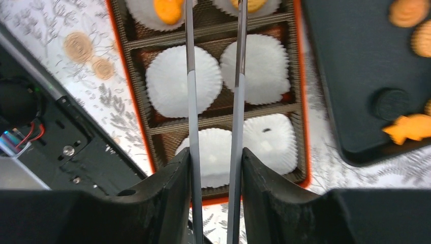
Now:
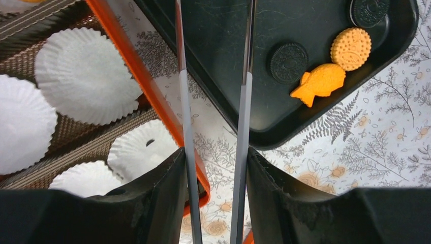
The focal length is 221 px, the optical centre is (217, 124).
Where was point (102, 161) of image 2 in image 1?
[230, 132]
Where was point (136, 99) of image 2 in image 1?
[282, 94]
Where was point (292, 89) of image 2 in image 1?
[385, 126]
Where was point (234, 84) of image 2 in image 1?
[344, 108]
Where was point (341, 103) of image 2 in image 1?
[420, 150]
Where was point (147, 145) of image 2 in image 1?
[263, 131]
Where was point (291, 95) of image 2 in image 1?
[384, 130]
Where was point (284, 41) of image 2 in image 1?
[393, 87]
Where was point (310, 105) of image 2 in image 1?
[400, 143]
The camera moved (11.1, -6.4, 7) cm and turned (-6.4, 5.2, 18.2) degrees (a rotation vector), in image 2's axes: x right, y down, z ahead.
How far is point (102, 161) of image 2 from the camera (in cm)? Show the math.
Same point in image 1: (230, 132)
Lens distortion: small
Without the rotation = (230, 132) rotated by (6.4, -5.2, -18.2) degrees = (208, 106)
Shift in x = 208 - 102 = 106 px
Pixels from centre = 208 - 217 = -9 px
Depth = (focal length * move right - pixels from centre * move ahead) / shift = (221 * 11.1 - (-9) * 7) / 106 = (2453.1 - (-63)) / 106 = 2516.1 / 106 = 23.7 cm
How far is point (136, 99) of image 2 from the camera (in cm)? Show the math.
Same point in image 1: (282, 94)
Lens distortion: small
Without the rotation = (282, 94) rotated by (6.4, -5.2, -18.2) degrees = (246, 54)
Shift in x = 246 - 136 = 110 px
Pixels from centre = 246 - 217 = 29 px
Depth = (focal length * move right - pixels from centre * move ahead) / shift = (221 * 11.1 - 29 * 7) / 110 = (2453.1 - 203) / 110 = 2250.1 / 110 = 20.5 cm
